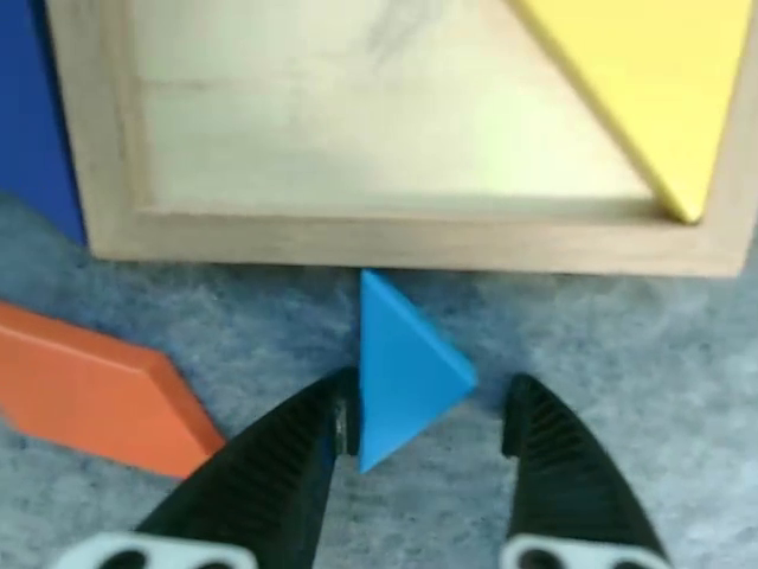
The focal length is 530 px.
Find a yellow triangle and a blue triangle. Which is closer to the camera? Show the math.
Yellow triangle: at (654, 64), depth: about 8.0 cm
Blue triangle: at (417, 376), depth: about 10.4 cm
Depths: 8.0 < 10.4
Closer to the camera: yellow triangle
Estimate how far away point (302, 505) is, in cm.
8.7
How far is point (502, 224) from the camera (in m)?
0.09
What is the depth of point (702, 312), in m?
0.10
